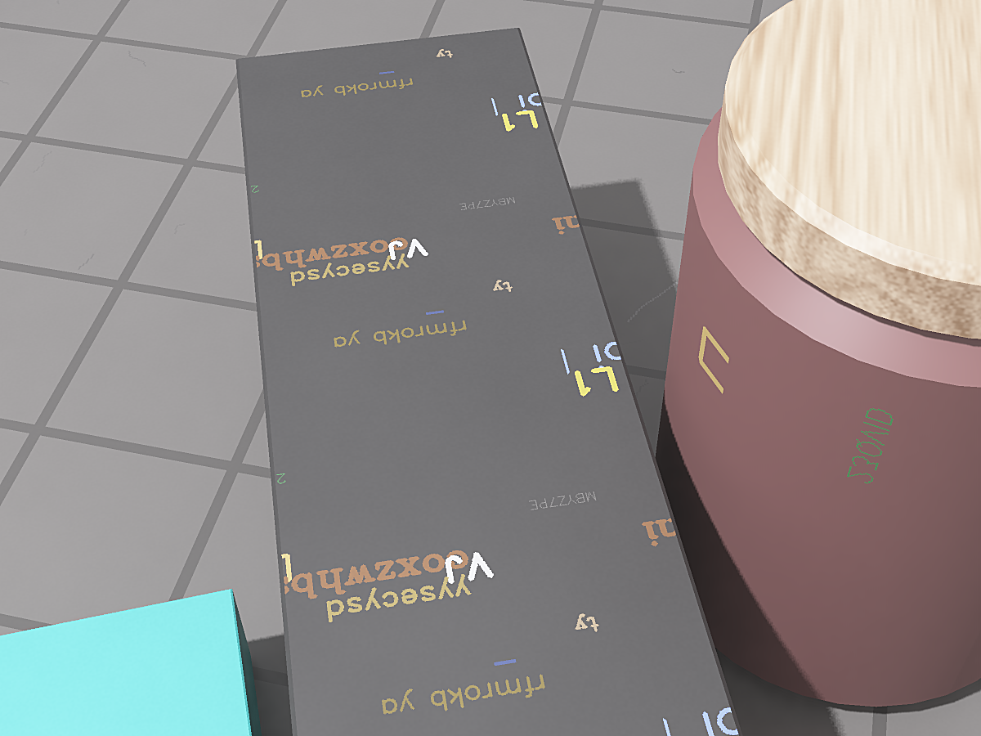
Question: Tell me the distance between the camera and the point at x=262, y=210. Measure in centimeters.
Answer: 29.6 cm

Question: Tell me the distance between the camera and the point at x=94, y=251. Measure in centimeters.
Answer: 39.0 cm

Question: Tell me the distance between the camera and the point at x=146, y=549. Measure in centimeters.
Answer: 32.4 cm

